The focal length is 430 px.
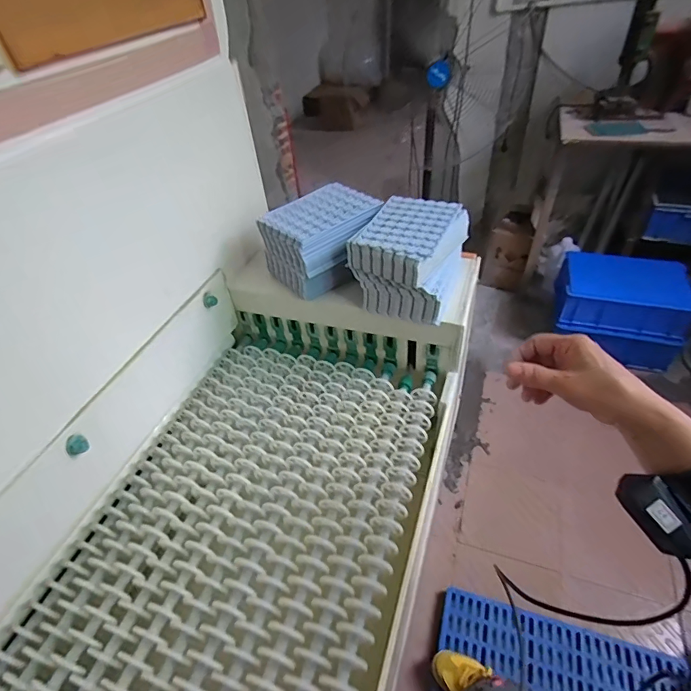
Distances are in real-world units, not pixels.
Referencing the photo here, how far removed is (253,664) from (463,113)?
255.7cm

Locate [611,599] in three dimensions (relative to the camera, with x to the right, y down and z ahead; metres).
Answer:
(0.748, 0.712, 1.201)

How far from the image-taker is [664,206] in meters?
1.856

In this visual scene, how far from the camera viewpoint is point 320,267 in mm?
655

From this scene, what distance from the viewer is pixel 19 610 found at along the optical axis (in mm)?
497

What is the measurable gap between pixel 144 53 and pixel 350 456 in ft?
2.078

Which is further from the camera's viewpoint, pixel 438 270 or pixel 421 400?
pixel 421 400

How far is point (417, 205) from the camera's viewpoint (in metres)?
0.675

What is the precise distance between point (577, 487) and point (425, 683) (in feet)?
2.663

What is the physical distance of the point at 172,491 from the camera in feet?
1.931

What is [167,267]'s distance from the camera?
0.733 meters

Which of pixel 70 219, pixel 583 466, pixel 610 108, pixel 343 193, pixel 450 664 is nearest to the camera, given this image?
pixel 70 219

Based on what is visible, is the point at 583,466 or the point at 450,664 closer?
the point at 450,664

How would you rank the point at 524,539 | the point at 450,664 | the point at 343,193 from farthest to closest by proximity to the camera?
the point at 524,539 > the point at 450,664 > the point at 343,193

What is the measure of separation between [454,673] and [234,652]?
2.904 feet

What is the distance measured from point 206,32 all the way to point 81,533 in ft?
2.345

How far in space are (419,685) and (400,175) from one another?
2.572 meters

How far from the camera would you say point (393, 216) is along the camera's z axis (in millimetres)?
655

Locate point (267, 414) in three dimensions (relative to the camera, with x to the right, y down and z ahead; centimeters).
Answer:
(-12.2, 10.8, 67.2)

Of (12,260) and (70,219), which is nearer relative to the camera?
(12,260)

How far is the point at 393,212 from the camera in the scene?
0.666m

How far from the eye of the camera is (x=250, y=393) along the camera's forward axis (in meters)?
0.707

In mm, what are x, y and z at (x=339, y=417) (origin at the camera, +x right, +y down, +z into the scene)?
(-10, 110, 657)
